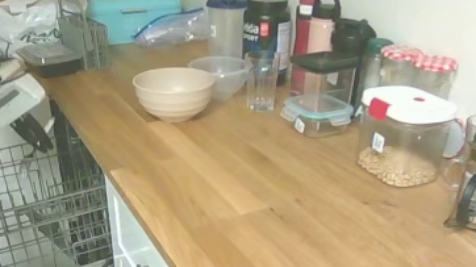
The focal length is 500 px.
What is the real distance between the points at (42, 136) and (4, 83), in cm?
15.5
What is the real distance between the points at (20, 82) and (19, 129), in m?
0.136
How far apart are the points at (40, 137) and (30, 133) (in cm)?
2.2
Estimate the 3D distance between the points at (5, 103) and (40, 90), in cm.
8.7
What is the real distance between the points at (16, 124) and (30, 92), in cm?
11.4
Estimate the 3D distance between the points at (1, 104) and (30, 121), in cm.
7.2
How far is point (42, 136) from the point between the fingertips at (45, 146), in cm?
2.8
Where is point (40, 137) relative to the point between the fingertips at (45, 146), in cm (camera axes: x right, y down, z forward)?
-0.5, -2.0, -2.3
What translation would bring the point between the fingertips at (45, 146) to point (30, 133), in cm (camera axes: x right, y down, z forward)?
-2.4, -2.8, -3.0
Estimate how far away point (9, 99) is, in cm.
112.3
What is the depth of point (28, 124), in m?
1.163
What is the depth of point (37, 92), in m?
1.110
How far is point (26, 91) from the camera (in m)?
1.094
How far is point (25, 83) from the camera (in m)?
1.095
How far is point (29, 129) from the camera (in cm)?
117.2
